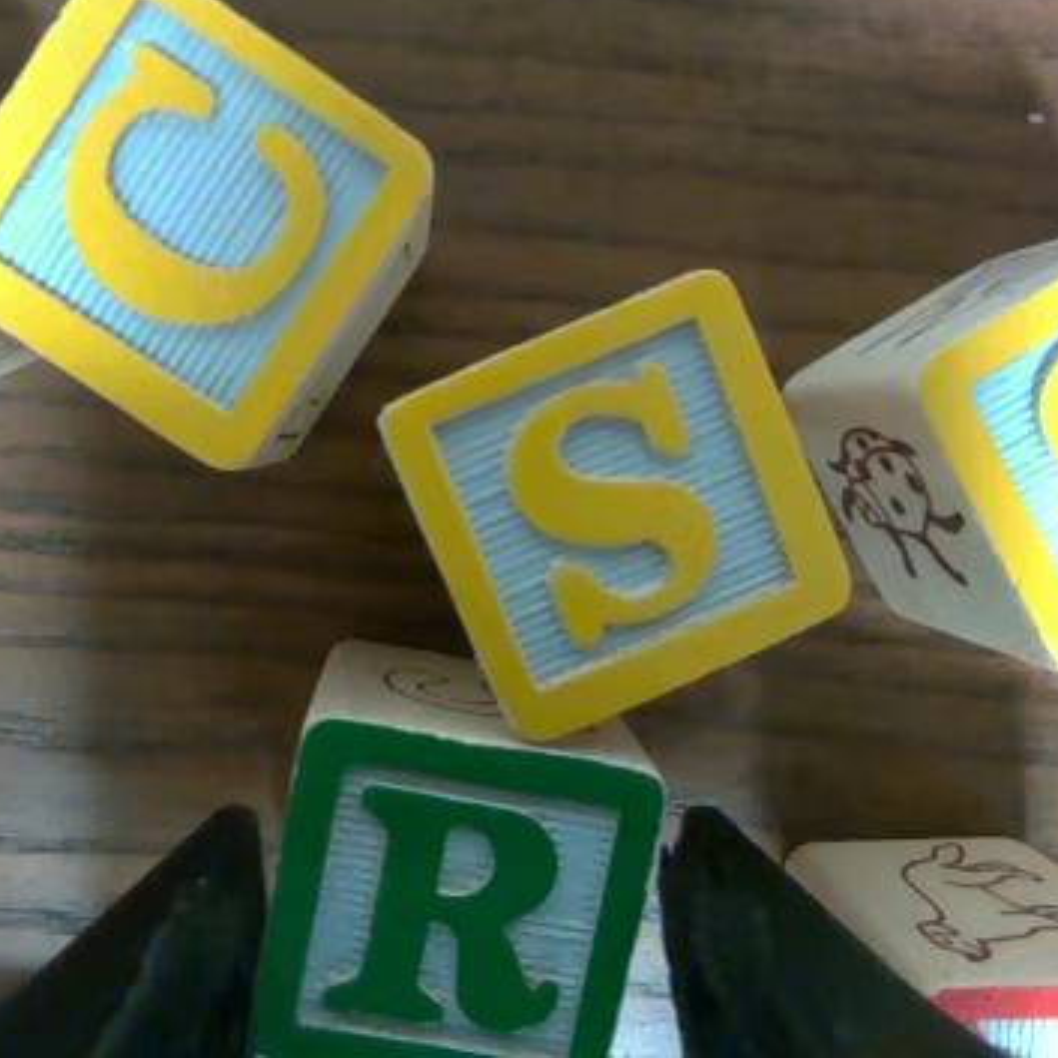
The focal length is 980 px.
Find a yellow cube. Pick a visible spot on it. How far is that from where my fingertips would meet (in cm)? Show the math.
Where the fingertips would meet: pixel (446, 864), depth ≈ 9.5 cm
Yellow cube: pixel (600, 457), depth ≈ 7.6 cm
Ahead = object depth - fingertip depth = 7.6 - 9.5 = -1.9 cm
Right of the fingertips ≈ 1.2 cm
Down from the fingertips ≈ -3.9 cm
Total distance = √(ahead² + right² + down²) = √((-1.9)² + 1.2² + (-3.9)²) = 4.5 cm
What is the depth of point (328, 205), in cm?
7.4
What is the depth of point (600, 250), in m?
0.10
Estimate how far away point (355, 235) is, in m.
0.07
